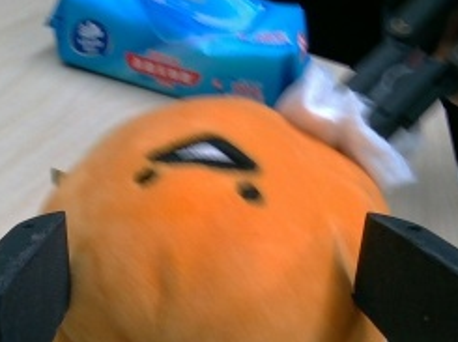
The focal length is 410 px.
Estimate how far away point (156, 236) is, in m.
0.10
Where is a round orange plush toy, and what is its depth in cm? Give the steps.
Pixel: (217, 341)
Endpoints: (71, 265), (354, 265)
Size in pixels = 354 - 71 = 283 px
Physical size ≈ 6.8 cm
Distance from the camera = focal length * physical size / size in pixels = 410 * 6.8 / 283 = 9.9 cm
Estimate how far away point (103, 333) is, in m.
0.09
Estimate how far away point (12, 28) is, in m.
0.38
